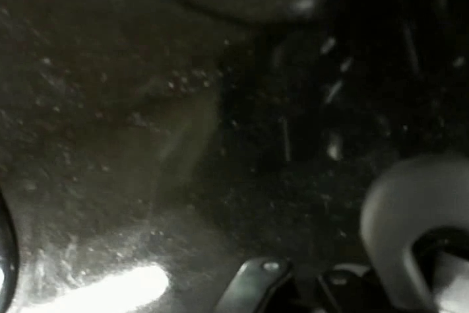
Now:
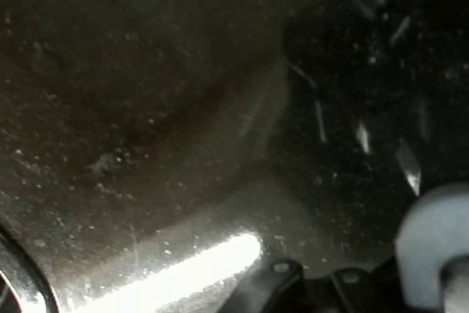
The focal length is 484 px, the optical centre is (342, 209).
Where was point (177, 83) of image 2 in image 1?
[272, 4]
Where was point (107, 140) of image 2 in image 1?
[165, 61]
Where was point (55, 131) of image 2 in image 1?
[103, 43]
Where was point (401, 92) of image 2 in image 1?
out of view
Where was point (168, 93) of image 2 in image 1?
[257, 14]
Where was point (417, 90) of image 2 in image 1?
out of view
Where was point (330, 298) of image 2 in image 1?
on the gripper
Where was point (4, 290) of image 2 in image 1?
out of view
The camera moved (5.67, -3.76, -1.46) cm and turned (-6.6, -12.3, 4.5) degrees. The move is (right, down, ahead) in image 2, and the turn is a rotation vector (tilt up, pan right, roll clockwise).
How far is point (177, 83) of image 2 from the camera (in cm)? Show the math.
Same point in image 1: (272, 4)
Lens distortion: small
Corrected for the turn = (272, 4) rotated by (6.6, 12.3, -4.5) degrees = (357, -60)
Disparity in x = 357 − 177 = 180 px
Pixels from centre = 357 − 342 = 15 px
Depth = (focal length × move right − pixels from centre × move ahead) ÷ disparity = (484 × 5.67 − 15 × (-1.46)) ÷ 180 = (2744.28 − (-21.9)) ÷ 180 = 2766.18 ÷ 180 = 15.4 cm
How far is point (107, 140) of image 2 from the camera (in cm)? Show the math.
Same point in image 1: (165, 61)
Lens distortion: small
Corrected for the turn = (165, 61) rotated by (6.6, 12.3, -4.5) degrees = (258, 18)
Disparity in x = 258 − 107 = 151 px
Pixels from centre = 258 − 342 = -84 px
Depth = (focal length × move right − pixels from centre × move ahead) ÷ disparity = (484 × 5.67 − (-84) × (-1.46)) ÷ 151 = (2744.28 − 122.64) ÷ 151 = 2621.64 ÷ 151 = 17.4 cm
